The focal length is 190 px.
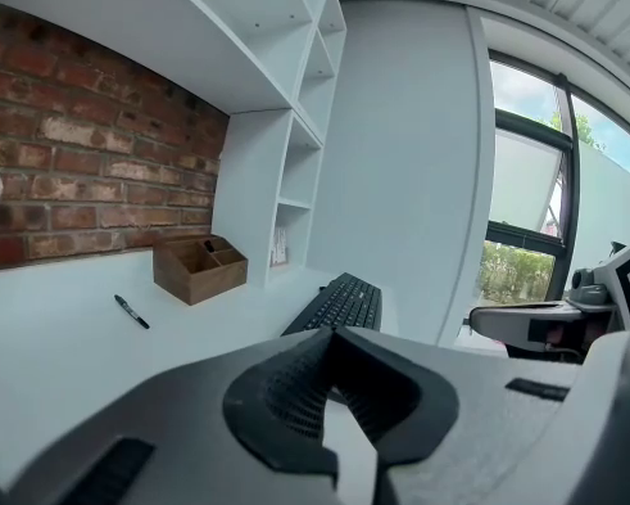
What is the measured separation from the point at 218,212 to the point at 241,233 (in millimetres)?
115

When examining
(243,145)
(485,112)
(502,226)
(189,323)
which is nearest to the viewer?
(189,323)

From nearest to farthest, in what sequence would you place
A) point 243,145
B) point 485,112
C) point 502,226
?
point 243,145, point 485,112, point 502,226

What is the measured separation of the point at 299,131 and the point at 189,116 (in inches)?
14.16

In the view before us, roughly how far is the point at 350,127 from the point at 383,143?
209 mm

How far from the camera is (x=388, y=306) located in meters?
0.60

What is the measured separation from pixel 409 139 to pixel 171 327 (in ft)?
4.04

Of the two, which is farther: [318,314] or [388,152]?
[388,152]

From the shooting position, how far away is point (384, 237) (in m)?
1.01

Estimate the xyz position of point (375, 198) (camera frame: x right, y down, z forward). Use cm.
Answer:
(32.7, -29.2, 99.2)

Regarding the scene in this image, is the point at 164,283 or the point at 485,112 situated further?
the point at 485,112

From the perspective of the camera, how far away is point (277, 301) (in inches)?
19.84

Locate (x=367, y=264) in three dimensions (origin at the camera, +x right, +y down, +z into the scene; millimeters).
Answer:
(292, 67, 1054)

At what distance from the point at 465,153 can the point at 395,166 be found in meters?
0.41

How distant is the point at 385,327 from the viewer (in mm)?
463

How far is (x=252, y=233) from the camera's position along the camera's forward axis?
53.8 cm

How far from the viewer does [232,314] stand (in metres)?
0.41

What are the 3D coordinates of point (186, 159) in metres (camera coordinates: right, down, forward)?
(-0.410, -0.282, 0.514)

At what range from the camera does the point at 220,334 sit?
0.34 metres

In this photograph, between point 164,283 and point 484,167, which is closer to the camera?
point 164,283

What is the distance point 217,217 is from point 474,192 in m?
1.21

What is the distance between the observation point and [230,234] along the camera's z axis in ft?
1.86

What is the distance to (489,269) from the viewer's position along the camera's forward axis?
1.10 metres
